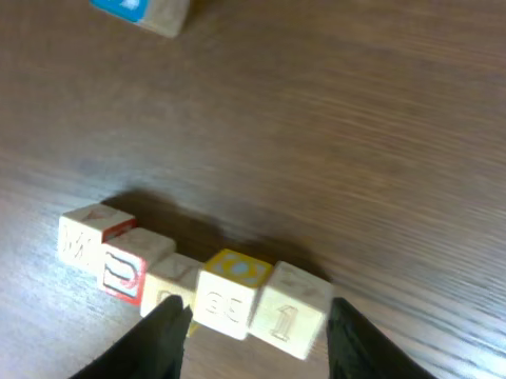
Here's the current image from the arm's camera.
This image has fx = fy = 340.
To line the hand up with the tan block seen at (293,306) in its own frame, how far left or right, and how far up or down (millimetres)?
right 18 mm, then down 43 mm
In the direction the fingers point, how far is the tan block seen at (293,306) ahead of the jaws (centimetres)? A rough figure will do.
around 5 cm
